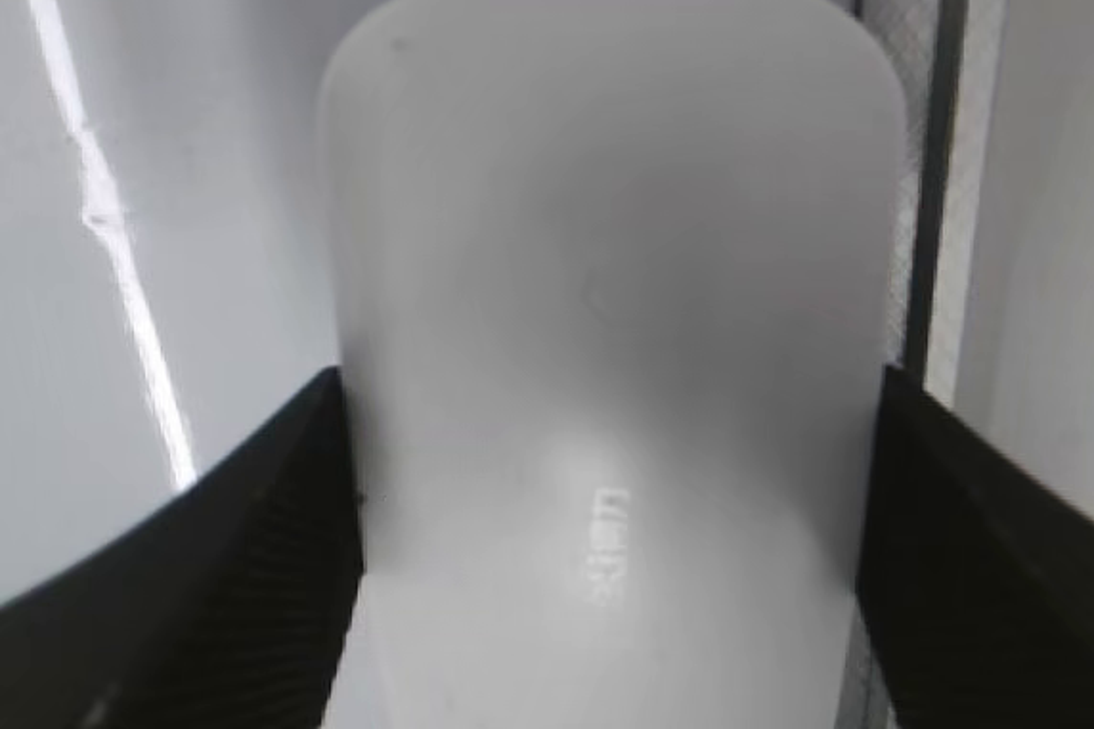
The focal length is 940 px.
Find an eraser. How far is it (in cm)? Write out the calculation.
Location: (611, 307)
Edges: (343, 353), (884, 353)
Apparent size = 884 - 343 = 541 px
Real size: about 6.4 cm
Distance from the camera = focal length * real size / apparent size = 940 * 6.4 / 541 = 11.1 cm
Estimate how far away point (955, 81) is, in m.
0.134
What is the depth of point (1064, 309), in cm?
15.1
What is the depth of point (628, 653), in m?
0.122
